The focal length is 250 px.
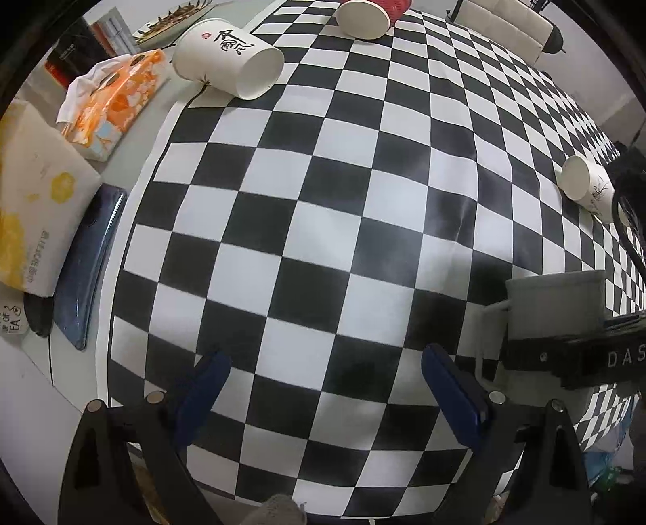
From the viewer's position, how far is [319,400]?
5.77 inches

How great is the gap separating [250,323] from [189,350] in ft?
0.169

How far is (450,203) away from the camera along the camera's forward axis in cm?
16.6

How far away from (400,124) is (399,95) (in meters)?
0.041

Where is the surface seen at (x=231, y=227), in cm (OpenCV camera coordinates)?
(-6.3, -3.1, 16.0)

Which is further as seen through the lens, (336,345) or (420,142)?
(420,142)

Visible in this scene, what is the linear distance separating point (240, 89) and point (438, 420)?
30.1cm

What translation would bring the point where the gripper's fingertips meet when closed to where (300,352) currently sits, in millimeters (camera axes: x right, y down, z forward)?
(-15, 15, 20)

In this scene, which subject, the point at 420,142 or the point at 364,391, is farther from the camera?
the point at 420,142

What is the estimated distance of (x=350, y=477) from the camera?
0.138 metres

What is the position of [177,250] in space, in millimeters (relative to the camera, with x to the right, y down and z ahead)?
(-106, -17, 157)

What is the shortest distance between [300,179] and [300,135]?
0.041 meters

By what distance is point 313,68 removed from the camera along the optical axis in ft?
0.599

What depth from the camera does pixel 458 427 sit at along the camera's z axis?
71 millimetres

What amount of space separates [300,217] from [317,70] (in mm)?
162

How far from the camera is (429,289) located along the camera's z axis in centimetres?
15.7

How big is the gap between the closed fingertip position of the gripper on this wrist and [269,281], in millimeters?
52

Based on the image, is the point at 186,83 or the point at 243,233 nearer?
the point at 243,233

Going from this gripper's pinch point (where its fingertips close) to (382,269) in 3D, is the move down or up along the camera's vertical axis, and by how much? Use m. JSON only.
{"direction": "up", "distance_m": 0.038}

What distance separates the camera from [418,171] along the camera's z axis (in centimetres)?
16.9

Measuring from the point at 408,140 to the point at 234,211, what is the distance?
14.6 centimetres

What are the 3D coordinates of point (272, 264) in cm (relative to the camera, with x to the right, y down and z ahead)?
(-3.3, -0.6, 15.7)

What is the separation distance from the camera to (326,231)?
0.161m

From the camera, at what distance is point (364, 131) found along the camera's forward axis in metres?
0.172

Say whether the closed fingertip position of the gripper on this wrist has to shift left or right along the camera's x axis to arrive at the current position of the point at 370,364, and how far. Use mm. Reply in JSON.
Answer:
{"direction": "right", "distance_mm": 30}
